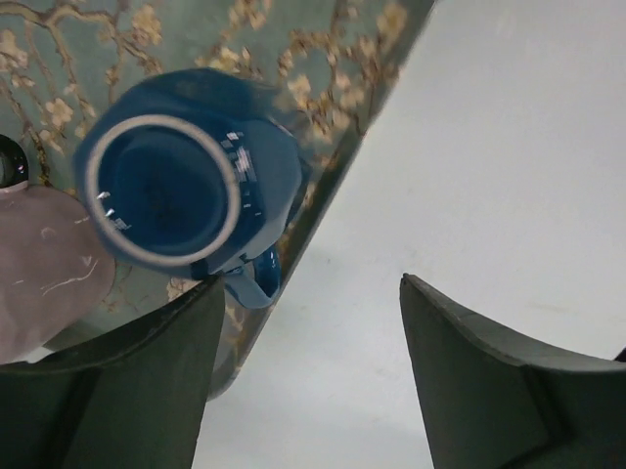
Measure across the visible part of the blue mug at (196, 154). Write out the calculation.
Actual span ≈ 7.3 cm
Edge pixels: (162, 272), (220, 73)
Span in the image = sqrt((220 - 162)^2 + (272 - 73)^2) = 207 px
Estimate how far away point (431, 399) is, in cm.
11.2
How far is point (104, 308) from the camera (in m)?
0.263
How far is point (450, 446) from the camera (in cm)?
9.6
